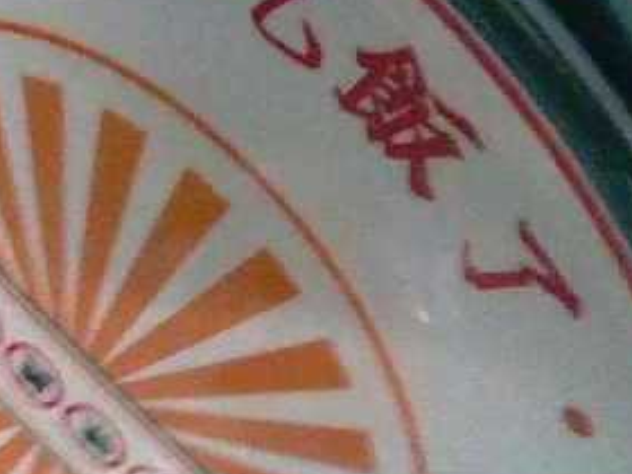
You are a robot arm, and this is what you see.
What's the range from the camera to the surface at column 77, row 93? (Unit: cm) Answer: 9.2 cm
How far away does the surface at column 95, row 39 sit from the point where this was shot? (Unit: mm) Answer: 88 mm
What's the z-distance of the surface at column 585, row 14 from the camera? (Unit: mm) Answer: 69 mm
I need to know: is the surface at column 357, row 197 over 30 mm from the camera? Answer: yes
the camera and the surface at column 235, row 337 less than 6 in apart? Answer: yes
